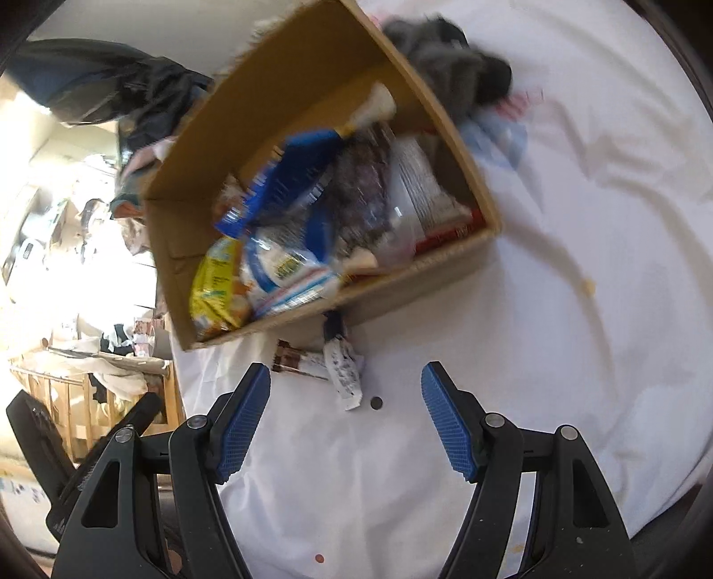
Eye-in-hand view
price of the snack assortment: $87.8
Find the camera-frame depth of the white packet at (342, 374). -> about 199 mm
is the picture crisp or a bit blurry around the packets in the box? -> a bit blurry
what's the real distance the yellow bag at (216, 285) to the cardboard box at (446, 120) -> about 208 mm
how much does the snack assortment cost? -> the snack assortment costs $87.8.
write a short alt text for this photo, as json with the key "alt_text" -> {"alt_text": "a gripper over a white cloth with a cardboard box of colourful packets and a couple of small wrapped items beside it"}
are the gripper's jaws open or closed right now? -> open
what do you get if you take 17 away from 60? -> 60 minus 17 is 43.
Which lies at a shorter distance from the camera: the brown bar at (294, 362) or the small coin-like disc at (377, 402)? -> the small coin-like disc
